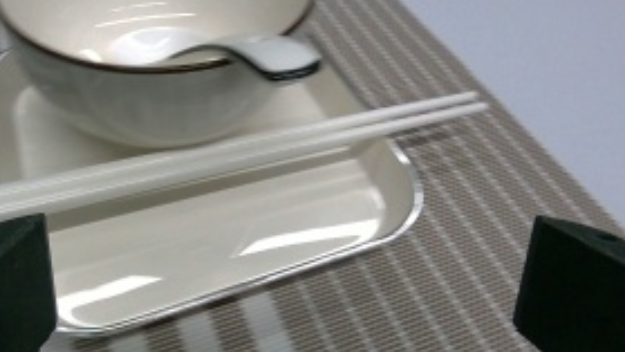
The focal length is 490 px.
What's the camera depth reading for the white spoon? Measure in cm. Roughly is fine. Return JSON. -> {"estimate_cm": 12}
